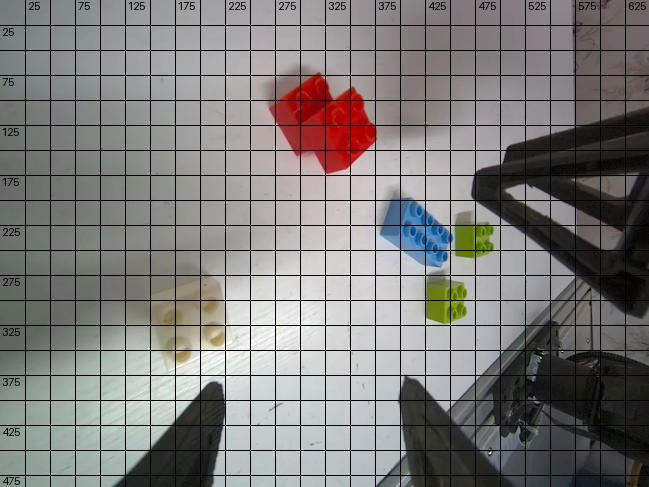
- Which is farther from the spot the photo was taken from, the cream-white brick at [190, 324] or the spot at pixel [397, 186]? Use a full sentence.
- From the camera's viewpoint, the farther of the cream-white brick at [190, 324] and the spot at pixel [397, 186] is the spot at pixel [397, 186].
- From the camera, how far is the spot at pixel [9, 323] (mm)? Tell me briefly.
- The spot at pixel [9, 323] sits 104 millimeters from the camera.
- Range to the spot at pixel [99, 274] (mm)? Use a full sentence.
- From the lens, the spot at pixel [99, 274] is about 120 millimeters away.
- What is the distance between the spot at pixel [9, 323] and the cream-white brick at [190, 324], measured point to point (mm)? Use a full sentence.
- The real-world distance between the spot at pixel [9, 323] and the cream-white brick at [190, 324] is approximately 67 millimeters.
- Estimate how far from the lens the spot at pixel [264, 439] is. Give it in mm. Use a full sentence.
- The spot at pixel [264, 439] lies at roughly 172 millimeters from the camera.
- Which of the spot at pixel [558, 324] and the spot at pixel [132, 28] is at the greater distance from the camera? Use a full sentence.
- Between the spot at pixel [132, 28] and the spot at pixel [558, 324], the one that lies farther from the camera is the spot at pixel [558, 324].
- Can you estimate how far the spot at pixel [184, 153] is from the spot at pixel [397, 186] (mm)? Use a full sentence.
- Going straight from the spot at pixel [397, 186] to the spot at pixel [184, 153] covers 160 millimeters.
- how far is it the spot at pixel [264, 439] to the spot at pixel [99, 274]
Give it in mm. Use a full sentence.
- As the crow flies, the spot at pixel [264, 439] to the spot at pixel [99, 274] is 132 millimeters.
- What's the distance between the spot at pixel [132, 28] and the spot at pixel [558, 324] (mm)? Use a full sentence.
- The estimated distance from the spot at pixel [558, 324] to the spot at pixel [132, 28] is 628 millimeters.
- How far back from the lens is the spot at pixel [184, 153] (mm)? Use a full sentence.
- From where the picture was taken, the spot at pixel [184, 153] is about 136 millimeters away.
